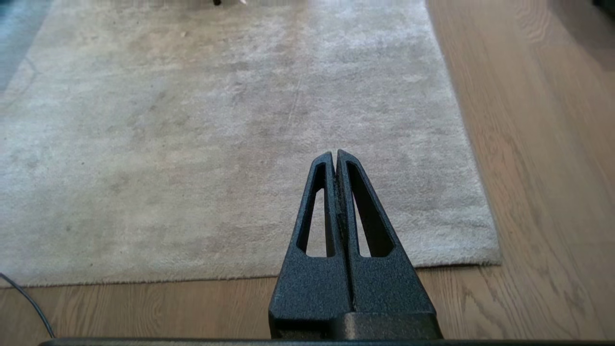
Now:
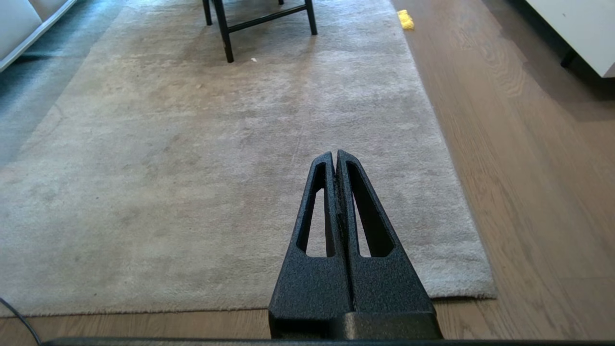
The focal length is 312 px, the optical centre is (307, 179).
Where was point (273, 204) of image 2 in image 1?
[270, 168]
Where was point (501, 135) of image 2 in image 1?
[517, 88]
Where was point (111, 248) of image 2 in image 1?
[102, 216]
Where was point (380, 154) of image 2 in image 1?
[384, 111]
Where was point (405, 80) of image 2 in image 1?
[413, 23]
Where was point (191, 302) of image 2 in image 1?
[189, 271]
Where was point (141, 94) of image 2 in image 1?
[120, 45]
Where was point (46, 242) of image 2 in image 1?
[35, 212]
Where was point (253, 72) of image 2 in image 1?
[244, 16]
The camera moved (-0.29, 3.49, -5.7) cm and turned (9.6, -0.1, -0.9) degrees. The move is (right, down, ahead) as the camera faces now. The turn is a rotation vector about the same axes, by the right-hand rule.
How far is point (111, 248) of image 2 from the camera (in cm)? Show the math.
In image 1: (102, 216)
Lens distortion: small
With the camera's turn undone = (102, 216) rotated by (-9.6, 0.1, 0.9) degrees = (95, 267)
Parallax in y = 267 - 248 = 19 px
Pixels from centre = 267 - 179 = 88 px
Depth = (focal length × move down - pixels from centre × move ahead) / parallax = (312 × 3.49 - 88 × (-5.7)) / 19 = (1088.88 - (-501.6)) / 19 = 1590.48 / 19 = 83.7 cm
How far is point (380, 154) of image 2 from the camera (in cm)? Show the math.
In image 1: (384, 111)
Lens distortion: small
With the camera's turn undone = (384, 111) rotated by (-9.6, 0.1, 0.9) degrees = (384, 165)
Parallax in y = 165 - 154 = 11 px
Pixels from centre = 165 - 179 = -14 px
Depth = (focal length × move down - pixels from centre × move ahead) / parallax = (312 × 3.49 - (-14) × (-5.7)) / 11 = (1088.88 - 79.8) / 11 = 1009.08 / 11 = 91.7 cm
